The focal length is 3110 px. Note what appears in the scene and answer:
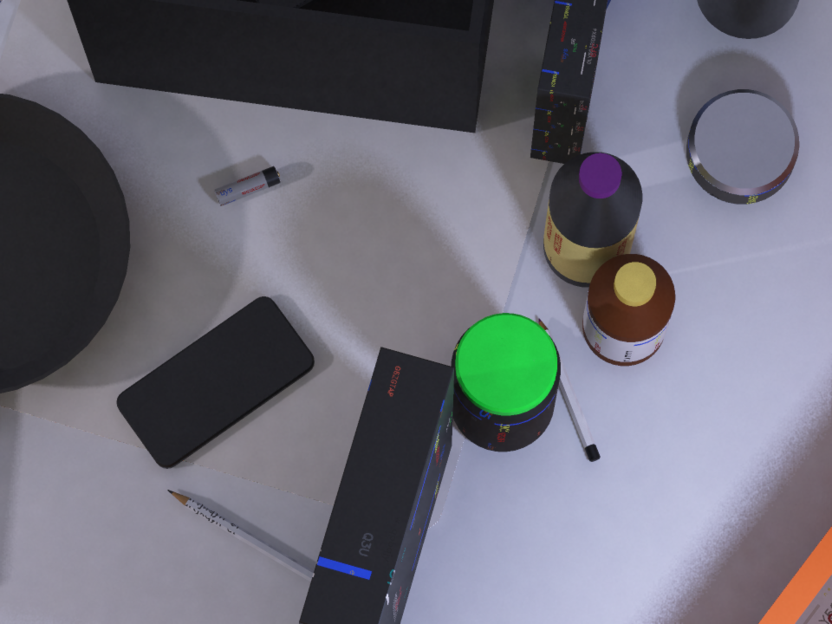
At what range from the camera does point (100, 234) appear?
7.863 feet

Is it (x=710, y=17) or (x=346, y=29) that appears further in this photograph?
(x=710, y=17)

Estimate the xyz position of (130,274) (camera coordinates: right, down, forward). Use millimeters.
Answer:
(-220, -29, 2397)

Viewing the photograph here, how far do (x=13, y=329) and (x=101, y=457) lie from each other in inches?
4.74

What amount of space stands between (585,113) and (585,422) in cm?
24.5

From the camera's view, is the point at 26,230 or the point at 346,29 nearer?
the point at 346,29

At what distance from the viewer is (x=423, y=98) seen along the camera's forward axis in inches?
92.61

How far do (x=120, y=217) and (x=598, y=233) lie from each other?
37.6 centimetres

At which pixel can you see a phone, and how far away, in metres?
(215, 382), 2.368 metres

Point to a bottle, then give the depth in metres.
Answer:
(590, 215), 2.238 metres

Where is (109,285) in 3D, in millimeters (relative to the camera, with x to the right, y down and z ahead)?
(-233, -20, 2364)

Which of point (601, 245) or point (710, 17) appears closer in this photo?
point (601, 245)

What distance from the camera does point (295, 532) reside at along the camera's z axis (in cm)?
235.1

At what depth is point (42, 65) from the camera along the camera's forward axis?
2.44 meters

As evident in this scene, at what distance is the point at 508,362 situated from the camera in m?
2.23

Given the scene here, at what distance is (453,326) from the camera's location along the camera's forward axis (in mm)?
2386

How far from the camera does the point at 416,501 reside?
6.842 feet

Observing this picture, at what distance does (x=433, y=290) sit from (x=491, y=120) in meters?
0.14

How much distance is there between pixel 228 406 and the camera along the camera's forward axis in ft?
7.75
